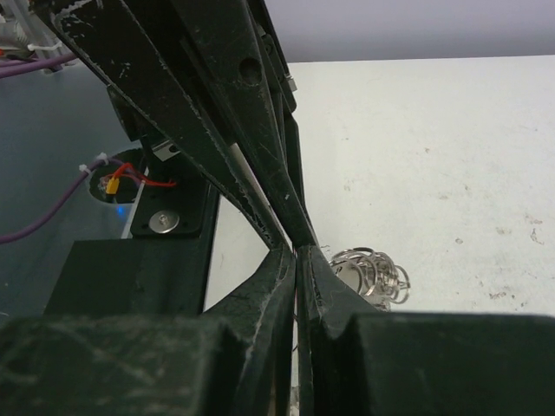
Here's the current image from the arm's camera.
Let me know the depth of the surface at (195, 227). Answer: 38 centimeters
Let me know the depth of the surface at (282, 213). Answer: 15 centimeters
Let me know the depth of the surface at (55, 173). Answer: 46 centimeters
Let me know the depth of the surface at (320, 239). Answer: 37 centimeters
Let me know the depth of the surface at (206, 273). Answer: 35 centimeters
